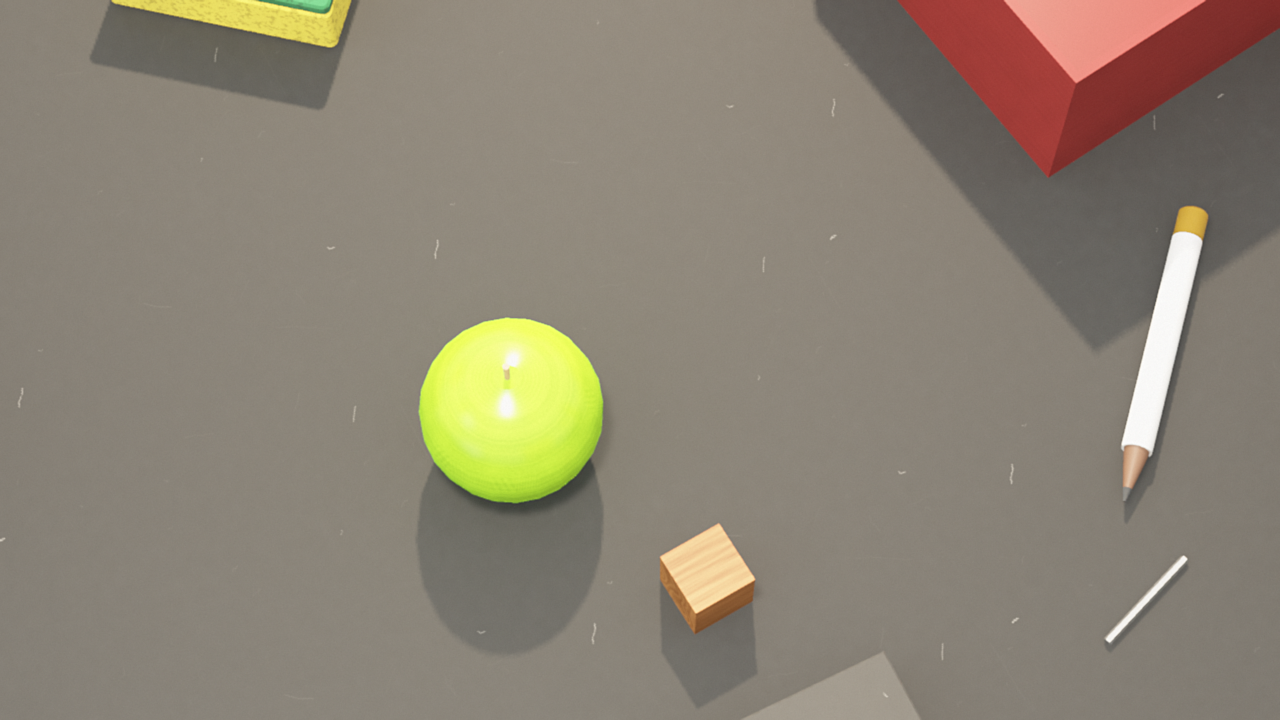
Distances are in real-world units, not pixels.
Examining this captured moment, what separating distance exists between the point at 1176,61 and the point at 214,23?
0.398 m

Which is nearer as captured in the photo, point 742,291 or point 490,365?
point 490,365

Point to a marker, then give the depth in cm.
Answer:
(1162, 343), 105.8 cm

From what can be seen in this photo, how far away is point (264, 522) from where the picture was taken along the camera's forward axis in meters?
1.042

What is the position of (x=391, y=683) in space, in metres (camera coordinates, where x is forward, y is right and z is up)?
(1.016, -0.094, -0.122)

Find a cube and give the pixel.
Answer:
(706,578)

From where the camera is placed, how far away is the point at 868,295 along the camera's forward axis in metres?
1.080

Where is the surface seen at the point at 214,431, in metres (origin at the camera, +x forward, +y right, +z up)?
(1.058, -0.168, -0.028)

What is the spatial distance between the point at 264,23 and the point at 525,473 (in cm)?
24.5

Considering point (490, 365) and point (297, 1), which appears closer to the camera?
point (490, 365)

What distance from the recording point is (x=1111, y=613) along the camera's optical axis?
1.026 meters

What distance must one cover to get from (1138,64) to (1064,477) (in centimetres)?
16.5

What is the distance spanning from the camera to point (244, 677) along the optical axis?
1018 millimetres

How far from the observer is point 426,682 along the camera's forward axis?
3.335 feet

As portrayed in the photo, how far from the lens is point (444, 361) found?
1.010m

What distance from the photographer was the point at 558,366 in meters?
1.003

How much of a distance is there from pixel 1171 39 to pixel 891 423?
18.7 centimetres

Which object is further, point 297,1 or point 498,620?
point 297,1

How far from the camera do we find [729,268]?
3.560 feet
